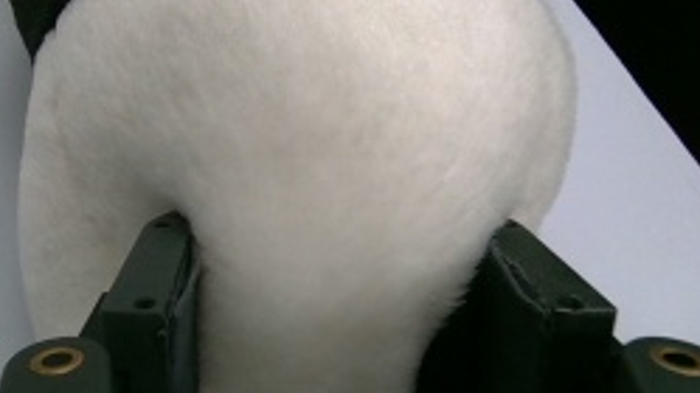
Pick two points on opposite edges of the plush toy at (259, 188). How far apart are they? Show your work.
Physical size ≈ 10.4 cm
Edge pixels: (20, 216), (565, 154)
Size in the image = √((565 − 20)² + (216 − 154)²) = 549 px
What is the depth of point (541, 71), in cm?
9.7
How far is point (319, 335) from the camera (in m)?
0.093
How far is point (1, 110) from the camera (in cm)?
19.5
